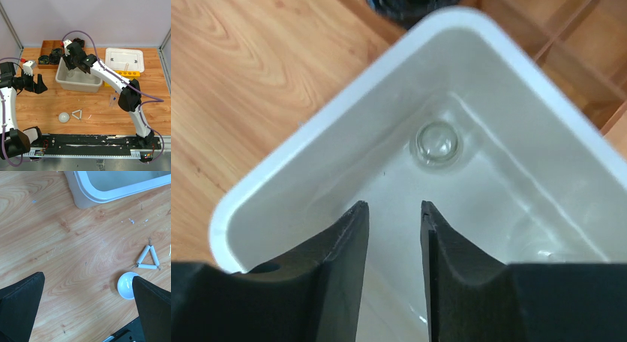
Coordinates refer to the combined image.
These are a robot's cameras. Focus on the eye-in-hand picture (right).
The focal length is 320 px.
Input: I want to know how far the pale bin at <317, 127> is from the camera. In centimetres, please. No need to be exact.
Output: 19 centimetres
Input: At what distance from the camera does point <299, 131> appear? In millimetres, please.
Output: 190 millimetres
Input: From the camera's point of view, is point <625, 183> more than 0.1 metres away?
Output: Yep
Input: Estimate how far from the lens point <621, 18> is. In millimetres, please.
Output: 309 millimetres
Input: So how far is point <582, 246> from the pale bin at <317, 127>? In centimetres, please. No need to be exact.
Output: 25 centimetres
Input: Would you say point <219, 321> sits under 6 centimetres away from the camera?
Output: Yep
